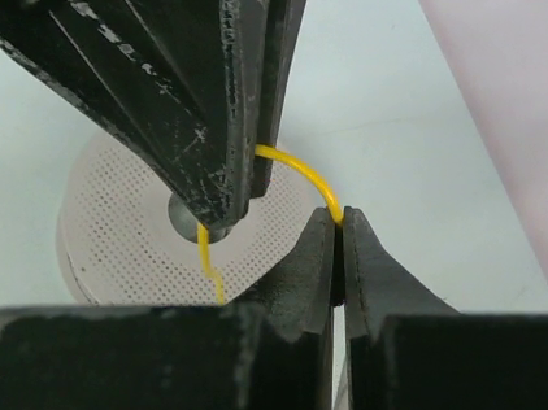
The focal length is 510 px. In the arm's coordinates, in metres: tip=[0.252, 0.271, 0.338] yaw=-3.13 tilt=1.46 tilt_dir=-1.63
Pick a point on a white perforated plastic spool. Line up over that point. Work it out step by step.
White perforated plastic spool: pixel (122, 254)
Where the gripper would land: (128, 371)
Gap right in the picture ≈ -0.029 m
Gap up in the picture ≈ 0.066 m
Picture right, in the arm's axes = (cos(yaw), sin(yaw)) = (cos(-3.13), sin(-3.13)) = (-1.000, -0.012)
Picture up, in the arm's axes = (-sin(yaw), cos(yaw)) = (0.012, -1.000)
Move = gap right × picture right + gap up × picture up = -0.029 × (-1.000, -0.012) + 0.066 × (0.012, -1.000) = (0.030, -0.066) m
New position = tip + move = (0.252, 0.271) + (0.030, -0.066) = (0.282, 0.205) m
Length of the move = √(0.030² + (-0.066)²) = 0.072 m
Lined up before the move (within 0.02 m)? 0.072 ≥ 0.02, so no
